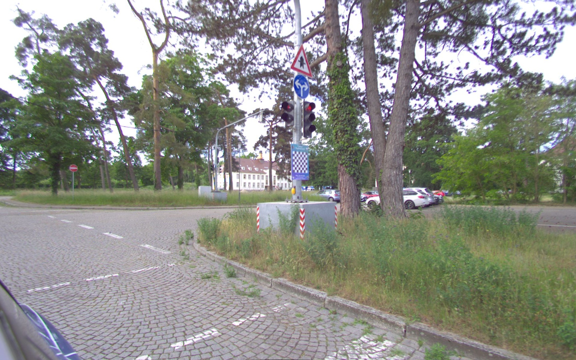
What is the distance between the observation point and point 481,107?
13379 millimetres

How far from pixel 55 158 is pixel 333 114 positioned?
99.3 feet

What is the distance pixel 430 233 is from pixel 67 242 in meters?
9.51

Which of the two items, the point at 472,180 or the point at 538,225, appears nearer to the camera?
the point at 538,225

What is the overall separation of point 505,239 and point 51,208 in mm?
28487

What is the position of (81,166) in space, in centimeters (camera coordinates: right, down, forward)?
(-2048, -119, 3029)

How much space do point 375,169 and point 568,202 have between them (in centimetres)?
2226

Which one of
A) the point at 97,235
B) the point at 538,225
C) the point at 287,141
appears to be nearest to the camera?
the point at 538,225

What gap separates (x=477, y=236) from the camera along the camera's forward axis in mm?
6627

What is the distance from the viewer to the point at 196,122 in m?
35.8

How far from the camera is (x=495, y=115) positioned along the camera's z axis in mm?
24307

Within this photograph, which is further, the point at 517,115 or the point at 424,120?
the point at 517,115

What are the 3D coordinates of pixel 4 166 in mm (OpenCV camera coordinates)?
(-73049, -3112, 78453)

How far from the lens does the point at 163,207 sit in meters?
24.0

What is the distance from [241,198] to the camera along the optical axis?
2723 centimetres

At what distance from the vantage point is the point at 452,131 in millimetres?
14431

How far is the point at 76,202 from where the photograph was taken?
25038 mm

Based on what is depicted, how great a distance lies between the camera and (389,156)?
32.2ft

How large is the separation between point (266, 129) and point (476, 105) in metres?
30.5

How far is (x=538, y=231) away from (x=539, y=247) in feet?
5.27

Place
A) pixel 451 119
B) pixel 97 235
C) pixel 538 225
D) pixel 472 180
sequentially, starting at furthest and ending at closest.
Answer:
1. pixel 472 180
2. pixel 451 119
3. pixel 97 235
4. pixel 538 225

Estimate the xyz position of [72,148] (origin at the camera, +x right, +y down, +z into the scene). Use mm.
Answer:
(-18754, -2615, 26608)

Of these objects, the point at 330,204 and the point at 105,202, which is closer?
the point at 330,204
